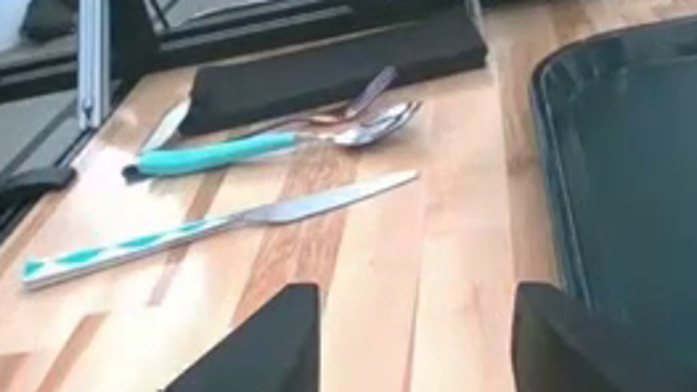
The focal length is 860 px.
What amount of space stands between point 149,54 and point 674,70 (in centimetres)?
44.4

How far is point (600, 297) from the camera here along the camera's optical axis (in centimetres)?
35.3

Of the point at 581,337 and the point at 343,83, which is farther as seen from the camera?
the point at 343,83

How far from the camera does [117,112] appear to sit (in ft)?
2.30

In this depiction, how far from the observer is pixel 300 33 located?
741mm

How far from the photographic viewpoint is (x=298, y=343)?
0.09 m

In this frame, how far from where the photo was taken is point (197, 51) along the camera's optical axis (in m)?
0.76

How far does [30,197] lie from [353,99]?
0.23 meters

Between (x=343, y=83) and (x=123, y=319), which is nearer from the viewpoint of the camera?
(x=123, y=319)

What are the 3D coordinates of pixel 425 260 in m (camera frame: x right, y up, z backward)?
(0.036, -0.030, -0.407)

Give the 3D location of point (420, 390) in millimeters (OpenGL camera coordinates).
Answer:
(27, -73, -331)

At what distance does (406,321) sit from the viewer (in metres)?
0.37

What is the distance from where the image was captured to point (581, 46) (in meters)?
0.53

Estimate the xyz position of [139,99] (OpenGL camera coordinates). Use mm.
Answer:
(-175, 81, -717)

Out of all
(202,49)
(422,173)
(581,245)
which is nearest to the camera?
(581,245)

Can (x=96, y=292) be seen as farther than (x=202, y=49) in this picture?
No

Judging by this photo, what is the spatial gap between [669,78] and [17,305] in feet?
1.29

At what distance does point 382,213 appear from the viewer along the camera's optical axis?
0.46 m

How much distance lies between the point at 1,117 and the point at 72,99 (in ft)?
0.28

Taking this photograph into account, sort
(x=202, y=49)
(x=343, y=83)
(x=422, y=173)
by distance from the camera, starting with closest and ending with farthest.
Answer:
(x=422, y=173)
(x=343, y=83)
(x=202, y=49)

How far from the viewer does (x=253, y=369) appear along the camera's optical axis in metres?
0.08

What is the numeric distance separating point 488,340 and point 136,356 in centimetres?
15.9

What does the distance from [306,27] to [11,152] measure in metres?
0.26
